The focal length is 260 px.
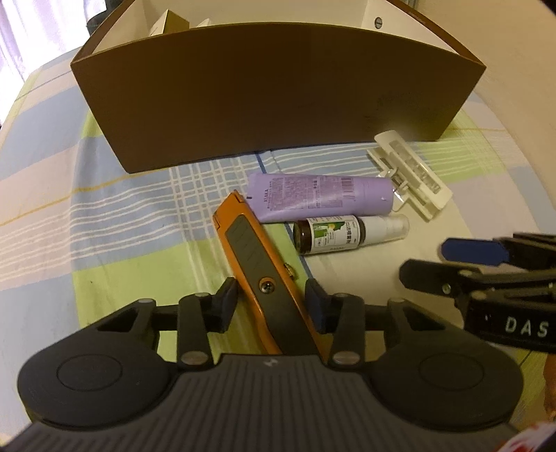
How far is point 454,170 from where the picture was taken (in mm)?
238

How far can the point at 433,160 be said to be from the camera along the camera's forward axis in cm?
24.0

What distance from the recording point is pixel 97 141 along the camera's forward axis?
217 millimetres

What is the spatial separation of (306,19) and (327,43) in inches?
10.38

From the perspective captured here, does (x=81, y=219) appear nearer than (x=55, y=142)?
Yes

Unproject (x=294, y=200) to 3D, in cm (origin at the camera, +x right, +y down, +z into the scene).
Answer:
(1.6, -1.5, 18.6)

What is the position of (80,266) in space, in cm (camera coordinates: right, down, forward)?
(-14.9, 3.5, 16.0)

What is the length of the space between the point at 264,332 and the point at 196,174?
13.7 centimetres

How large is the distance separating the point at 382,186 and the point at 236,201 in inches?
4.19

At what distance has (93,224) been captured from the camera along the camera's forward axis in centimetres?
17.7

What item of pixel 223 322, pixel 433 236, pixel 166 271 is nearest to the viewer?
pixel 223 322

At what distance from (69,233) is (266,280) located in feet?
0.56

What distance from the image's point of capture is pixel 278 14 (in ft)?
0.96

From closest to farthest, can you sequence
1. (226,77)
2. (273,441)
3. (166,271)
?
(273,441) → (226,77) → (166,271)

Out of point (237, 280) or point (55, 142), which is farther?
point (55, 142)

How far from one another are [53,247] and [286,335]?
201mm

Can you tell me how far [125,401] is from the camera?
1.57 inches

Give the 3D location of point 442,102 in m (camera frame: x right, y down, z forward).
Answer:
(0.167, -0.116, 0.194)

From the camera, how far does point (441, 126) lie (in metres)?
0.23

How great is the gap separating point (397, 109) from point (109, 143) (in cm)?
24.3

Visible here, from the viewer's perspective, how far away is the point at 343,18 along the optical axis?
0.31m

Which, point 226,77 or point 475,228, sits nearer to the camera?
point 226,77

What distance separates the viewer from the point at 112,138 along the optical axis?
0.534 ft
